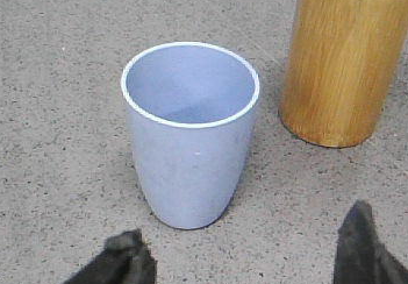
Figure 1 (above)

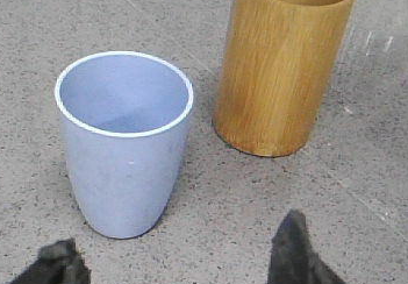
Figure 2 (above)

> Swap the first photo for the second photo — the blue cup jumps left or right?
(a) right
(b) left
b
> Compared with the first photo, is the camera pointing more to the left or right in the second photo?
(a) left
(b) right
b
